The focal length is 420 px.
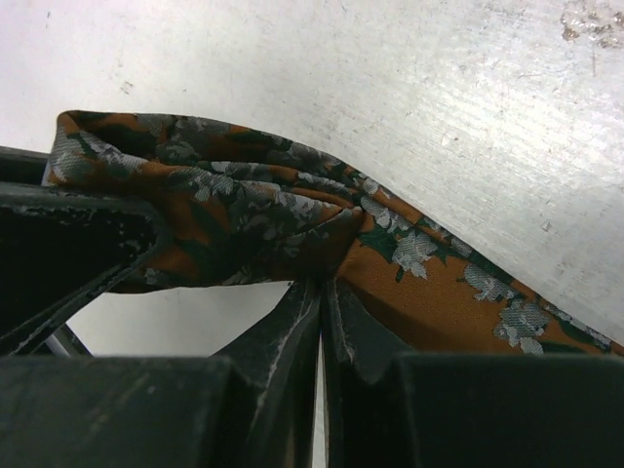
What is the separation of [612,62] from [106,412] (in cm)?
13.5

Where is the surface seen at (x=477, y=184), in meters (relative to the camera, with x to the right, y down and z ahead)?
(0.050, -0.015, 0.127)

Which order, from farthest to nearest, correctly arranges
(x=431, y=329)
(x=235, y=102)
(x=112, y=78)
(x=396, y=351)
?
(x=112, y=78)
(x=235, y=102)
(x=431, y=329)
(x=396, y=351)

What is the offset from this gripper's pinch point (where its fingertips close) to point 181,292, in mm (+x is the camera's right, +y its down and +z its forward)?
(-62, 9, 47)

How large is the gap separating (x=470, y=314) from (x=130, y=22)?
20.6 cm

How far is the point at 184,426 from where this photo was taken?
0.111ft

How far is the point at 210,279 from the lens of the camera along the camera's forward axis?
0.12 m

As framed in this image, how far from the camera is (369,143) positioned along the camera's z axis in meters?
0.14

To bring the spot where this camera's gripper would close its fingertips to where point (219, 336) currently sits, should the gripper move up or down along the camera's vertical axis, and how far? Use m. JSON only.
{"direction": "down", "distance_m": 0.027}

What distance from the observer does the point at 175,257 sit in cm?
11.1

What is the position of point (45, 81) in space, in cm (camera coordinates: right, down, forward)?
(-15.6, -9.0, 25.2)

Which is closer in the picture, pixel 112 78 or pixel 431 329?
pixel 431 329

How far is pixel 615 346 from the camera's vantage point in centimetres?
10.9

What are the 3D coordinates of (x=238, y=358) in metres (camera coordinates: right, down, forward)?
(-0.013, 0.023, 0.077)

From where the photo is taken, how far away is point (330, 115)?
0.501 feet

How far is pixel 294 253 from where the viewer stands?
0.429ft

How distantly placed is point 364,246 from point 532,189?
53mm

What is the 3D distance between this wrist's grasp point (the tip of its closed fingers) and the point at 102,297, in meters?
0.14

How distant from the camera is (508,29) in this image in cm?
12.1

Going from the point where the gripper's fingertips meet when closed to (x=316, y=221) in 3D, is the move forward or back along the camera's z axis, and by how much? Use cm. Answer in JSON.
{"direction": "back", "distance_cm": 2.0}

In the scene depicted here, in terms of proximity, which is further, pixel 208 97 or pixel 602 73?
pixel 208 97

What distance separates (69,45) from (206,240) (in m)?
0.20

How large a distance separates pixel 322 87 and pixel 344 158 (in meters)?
0.03

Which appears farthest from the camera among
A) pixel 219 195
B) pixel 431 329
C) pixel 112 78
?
pixel 112 78

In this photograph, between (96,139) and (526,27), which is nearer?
(96,139)

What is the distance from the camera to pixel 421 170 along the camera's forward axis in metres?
0.14

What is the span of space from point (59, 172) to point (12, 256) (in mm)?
19
